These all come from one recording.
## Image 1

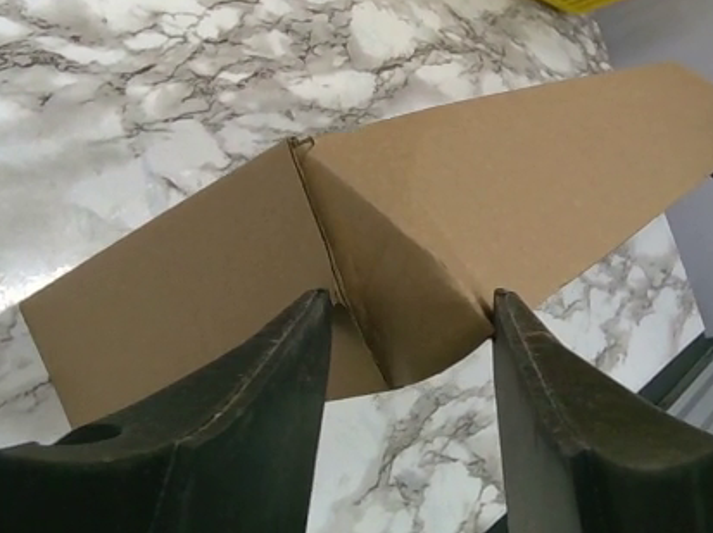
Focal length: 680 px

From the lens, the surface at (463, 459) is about 42.2 cm away.
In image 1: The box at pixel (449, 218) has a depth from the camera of 15.8 cm.
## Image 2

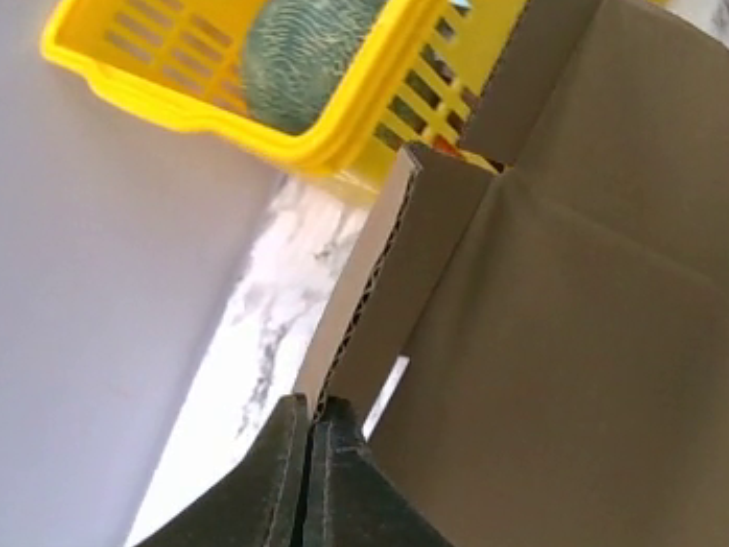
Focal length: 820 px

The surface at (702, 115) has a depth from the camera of 23.3 cm.
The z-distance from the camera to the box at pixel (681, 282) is 24.6 cm.
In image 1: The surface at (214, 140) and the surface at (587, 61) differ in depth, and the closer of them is the surface at (214, 140).
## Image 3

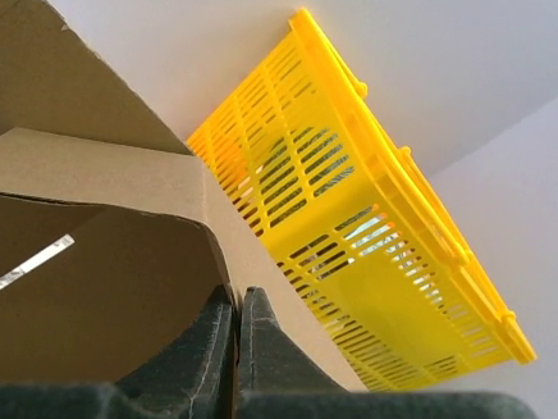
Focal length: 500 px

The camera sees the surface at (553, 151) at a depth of 84.9 cm.
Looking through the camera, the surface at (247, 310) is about 12.2 cm away.
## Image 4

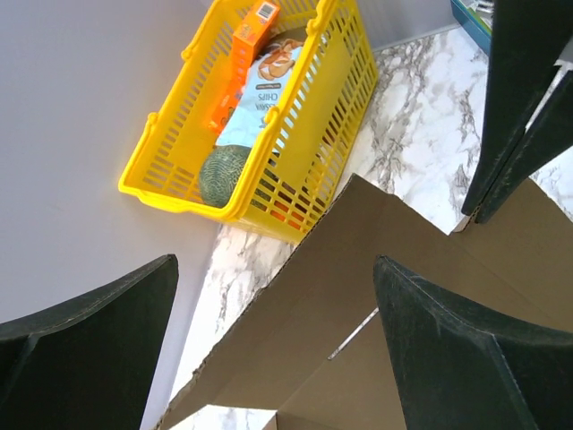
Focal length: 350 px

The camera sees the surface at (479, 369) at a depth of 6.7 cm.
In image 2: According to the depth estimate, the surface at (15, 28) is 56.5 cm from the camera.
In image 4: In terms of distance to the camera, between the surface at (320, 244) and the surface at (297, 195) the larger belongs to the surface at (297, 195).
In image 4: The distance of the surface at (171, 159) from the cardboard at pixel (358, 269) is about 56.8 cm.
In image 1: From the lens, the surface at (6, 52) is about 29.8 cm away.
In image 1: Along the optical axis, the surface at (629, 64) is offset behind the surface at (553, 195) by 57.6 cm.
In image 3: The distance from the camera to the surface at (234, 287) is 13.5 cm.
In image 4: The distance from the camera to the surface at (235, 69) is 71.0 cm.
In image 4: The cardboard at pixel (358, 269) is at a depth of 20.2 cm.
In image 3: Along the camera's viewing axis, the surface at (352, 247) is 44.7 cm out.
